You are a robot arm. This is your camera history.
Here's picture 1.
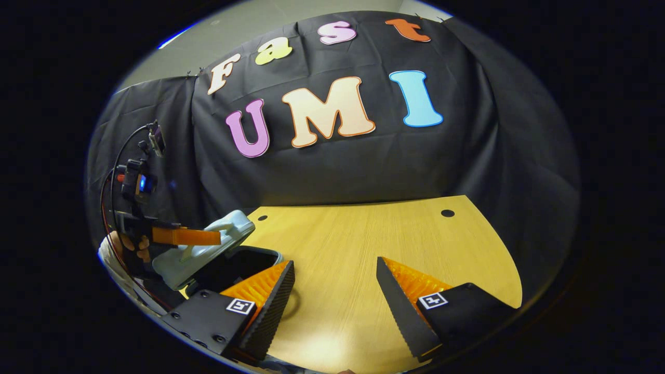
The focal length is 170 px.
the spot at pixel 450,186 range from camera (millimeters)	631
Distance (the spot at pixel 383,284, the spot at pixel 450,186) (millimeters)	725
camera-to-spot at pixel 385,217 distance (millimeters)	625
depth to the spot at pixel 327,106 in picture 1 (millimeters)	623
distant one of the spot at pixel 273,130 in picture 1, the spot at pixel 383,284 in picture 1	spot at pixel 273,130 in picture 1
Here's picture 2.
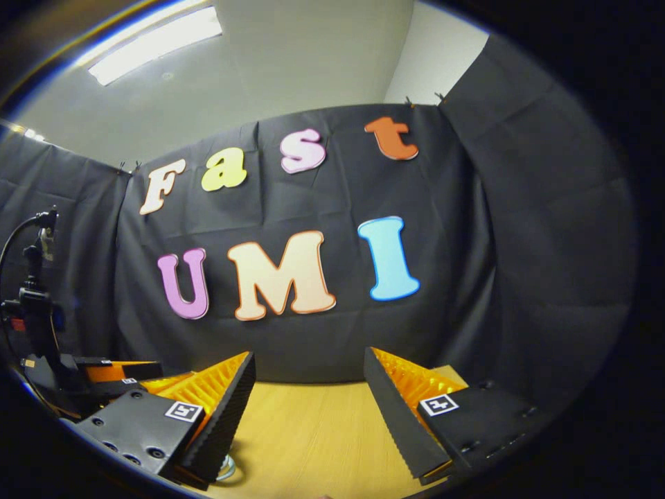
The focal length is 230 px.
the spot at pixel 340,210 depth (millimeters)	796
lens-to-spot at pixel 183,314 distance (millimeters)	706
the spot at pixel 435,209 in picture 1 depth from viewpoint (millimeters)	587
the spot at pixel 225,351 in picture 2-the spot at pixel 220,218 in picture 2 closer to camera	spot at pixel 225,351 in picture 2
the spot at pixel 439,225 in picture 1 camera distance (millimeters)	493
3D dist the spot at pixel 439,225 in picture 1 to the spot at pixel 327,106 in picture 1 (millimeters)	692
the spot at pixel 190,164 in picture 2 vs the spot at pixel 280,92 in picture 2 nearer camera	spot at pixel 190,164 in picture 2
